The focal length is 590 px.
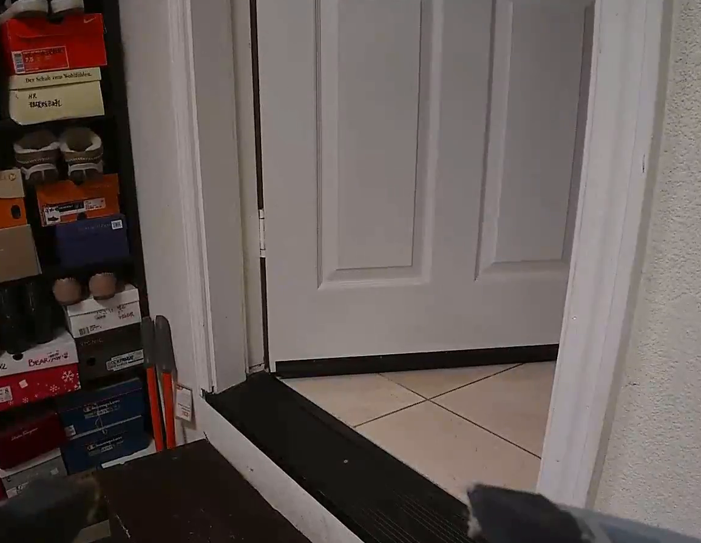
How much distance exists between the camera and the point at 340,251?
49.20 inches

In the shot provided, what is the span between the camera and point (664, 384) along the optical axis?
0.481 m

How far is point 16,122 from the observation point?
1213 mm

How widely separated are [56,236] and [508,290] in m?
1.048

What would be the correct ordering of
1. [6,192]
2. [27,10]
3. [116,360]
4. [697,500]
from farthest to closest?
[116,360], [6,192], [27,10], [697,500]

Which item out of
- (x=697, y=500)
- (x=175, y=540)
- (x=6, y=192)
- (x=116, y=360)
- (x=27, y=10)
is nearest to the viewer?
(x=697, y=500)

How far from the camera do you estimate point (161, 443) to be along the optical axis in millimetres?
1488

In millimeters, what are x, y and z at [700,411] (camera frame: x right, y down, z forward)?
(279, 106, 459)

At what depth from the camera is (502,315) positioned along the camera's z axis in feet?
4.430

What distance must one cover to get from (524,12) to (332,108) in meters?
0.418

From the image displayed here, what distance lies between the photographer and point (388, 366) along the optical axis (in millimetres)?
1335

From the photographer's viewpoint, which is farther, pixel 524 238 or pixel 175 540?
pixel 524 238

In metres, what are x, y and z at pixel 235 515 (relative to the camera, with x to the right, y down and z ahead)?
(-0.214, 0.466, 1.073)

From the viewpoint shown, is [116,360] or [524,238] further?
[116,360]

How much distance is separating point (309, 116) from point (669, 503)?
0.918m

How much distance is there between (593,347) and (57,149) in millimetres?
1205

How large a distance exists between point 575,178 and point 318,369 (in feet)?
2.243

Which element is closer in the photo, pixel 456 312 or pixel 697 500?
pixel 697 500

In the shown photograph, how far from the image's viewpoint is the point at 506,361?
4.568ft

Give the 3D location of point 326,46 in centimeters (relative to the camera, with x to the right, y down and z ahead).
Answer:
(-4.1, -42.9, 114.2)

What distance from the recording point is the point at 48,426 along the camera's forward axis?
1.398 metres

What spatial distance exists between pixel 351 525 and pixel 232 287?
1.866 feet

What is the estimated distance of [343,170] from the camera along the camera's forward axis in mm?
1207
